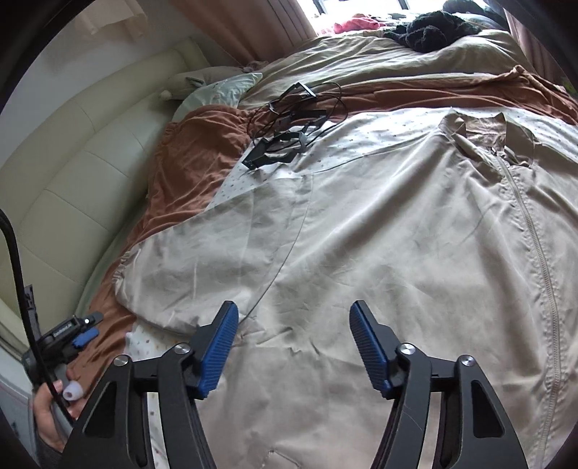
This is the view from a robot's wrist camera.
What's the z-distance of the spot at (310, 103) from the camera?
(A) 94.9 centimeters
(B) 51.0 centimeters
B
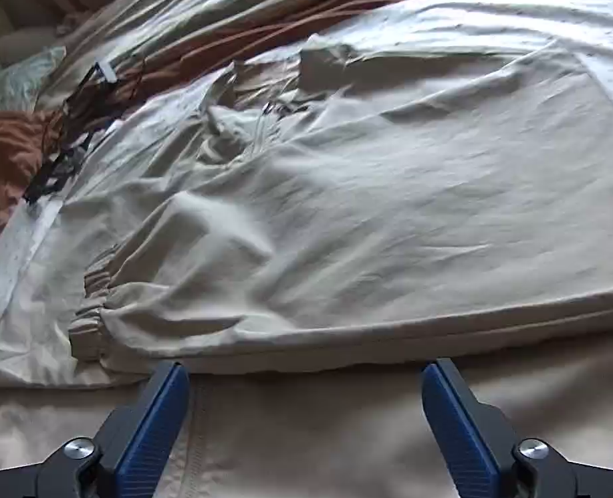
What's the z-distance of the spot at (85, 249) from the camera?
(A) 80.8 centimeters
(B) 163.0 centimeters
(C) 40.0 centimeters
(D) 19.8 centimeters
C
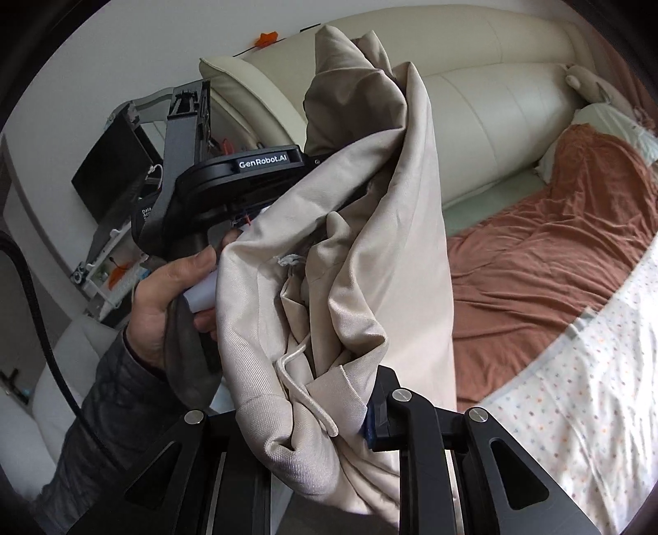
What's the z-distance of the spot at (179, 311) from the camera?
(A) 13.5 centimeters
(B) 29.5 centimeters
A
